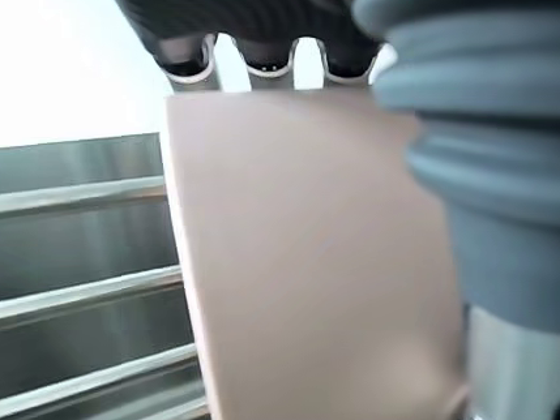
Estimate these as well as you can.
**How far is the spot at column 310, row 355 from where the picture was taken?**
2.8 inches

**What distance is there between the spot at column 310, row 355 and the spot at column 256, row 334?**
0.4 inches

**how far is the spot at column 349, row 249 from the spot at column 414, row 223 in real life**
0.6 inches

